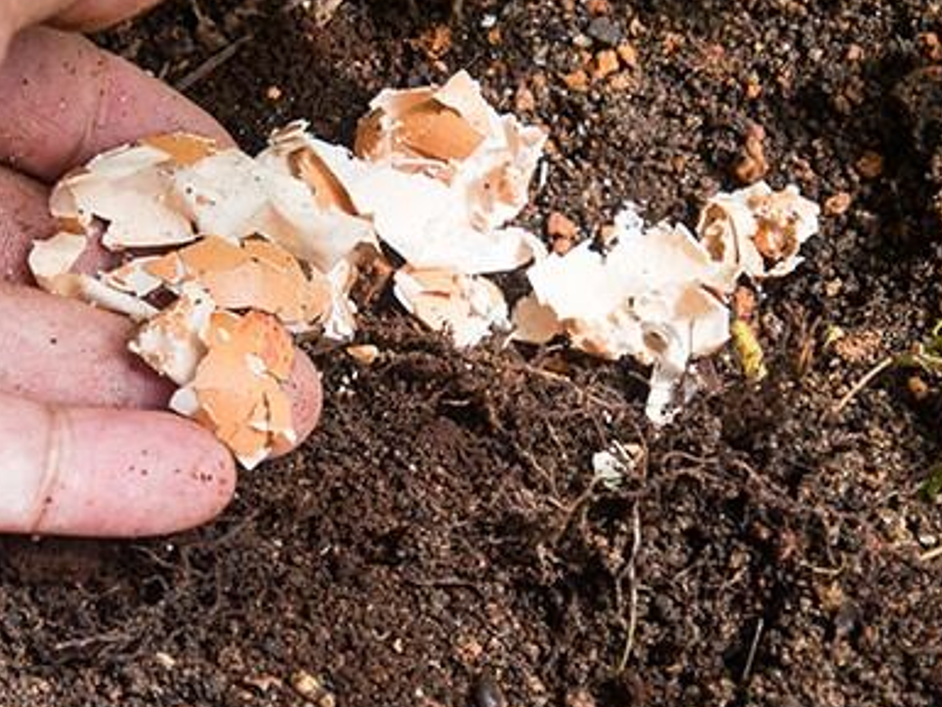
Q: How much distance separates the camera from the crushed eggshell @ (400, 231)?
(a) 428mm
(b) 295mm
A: a
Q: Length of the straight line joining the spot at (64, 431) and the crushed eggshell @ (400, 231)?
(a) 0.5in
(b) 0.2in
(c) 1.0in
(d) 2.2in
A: d
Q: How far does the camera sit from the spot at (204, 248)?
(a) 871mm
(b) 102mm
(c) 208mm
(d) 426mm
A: d
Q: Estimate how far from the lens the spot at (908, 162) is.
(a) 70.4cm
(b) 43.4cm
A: b
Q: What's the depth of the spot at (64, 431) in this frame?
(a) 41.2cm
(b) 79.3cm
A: a
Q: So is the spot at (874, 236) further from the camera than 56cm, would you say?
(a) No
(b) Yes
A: a
